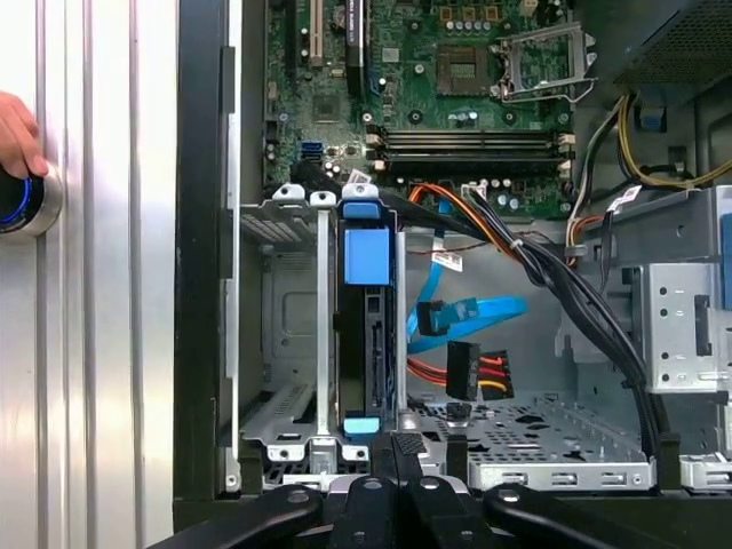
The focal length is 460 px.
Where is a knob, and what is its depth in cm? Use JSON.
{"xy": [31, 200], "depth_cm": 35.3}
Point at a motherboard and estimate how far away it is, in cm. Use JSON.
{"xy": [390, 90], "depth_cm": 36.2}
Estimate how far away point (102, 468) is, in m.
0.371
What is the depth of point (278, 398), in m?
0.307
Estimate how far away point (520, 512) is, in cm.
10.4
